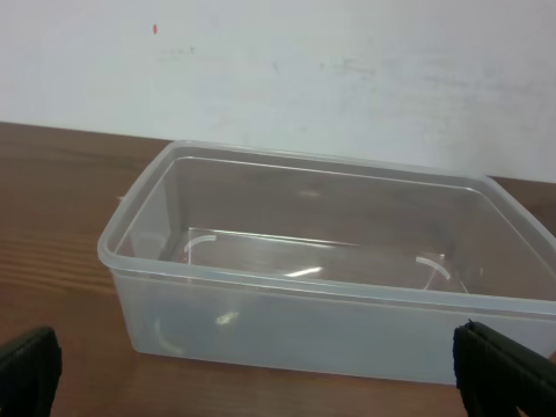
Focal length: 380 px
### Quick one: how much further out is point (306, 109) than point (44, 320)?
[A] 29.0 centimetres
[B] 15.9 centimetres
[A] 29.0 centimetres

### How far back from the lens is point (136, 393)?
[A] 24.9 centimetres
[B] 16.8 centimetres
[A] 24.9 centimetres

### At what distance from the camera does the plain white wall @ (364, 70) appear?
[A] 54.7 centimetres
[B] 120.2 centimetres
[A] 54.7 centimetres

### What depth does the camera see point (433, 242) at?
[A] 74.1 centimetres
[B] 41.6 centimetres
[B] 41.6 centimetres

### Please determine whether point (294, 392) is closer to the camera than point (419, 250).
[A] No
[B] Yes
[B] Yes

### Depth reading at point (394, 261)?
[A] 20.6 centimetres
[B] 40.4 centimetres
[B] 40.4 centimetres

